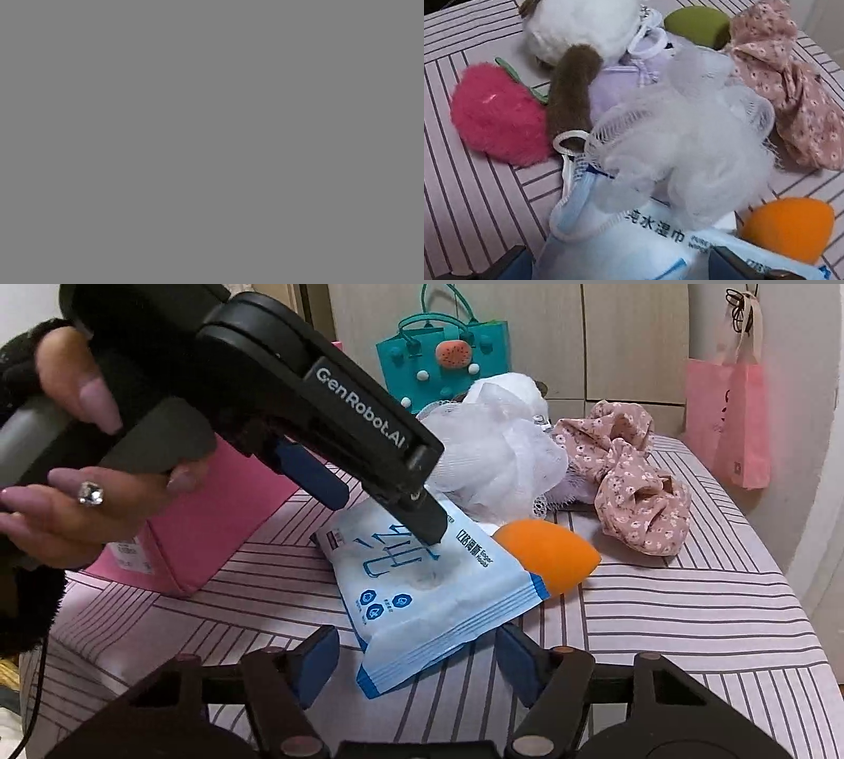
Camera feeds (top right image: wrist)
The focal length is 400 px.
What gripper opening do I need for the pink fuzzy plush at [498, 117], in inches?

Around 1.9 in

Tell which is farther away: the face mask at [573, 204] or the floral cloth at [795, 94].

The floral cloth

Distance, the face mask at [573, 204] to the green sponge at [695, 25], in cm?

Around 15.2 cm

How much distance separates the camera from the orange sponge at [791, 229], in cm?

Around 17.2 cm

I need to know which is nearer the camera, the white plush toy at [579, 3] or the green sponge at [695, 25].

The white plush toy

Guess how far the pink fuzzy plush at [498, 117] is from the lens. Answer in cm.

Around 18.4 cm

